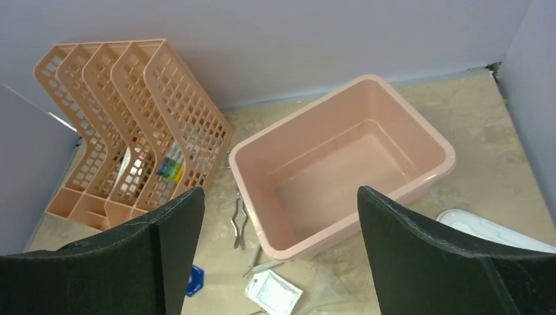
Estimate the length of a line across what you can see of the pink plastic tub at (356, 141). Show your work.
True size ≈ 28.7 cm
Edge pixels: (249, 214), (423, 118)
Apparent size = sqrt((423 - 249)^2 + (214 - 118)^2) = 199 px
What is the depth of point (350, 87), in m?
0.480
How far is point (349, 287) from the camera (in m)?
0.462
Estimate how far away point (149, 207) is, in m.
0.597
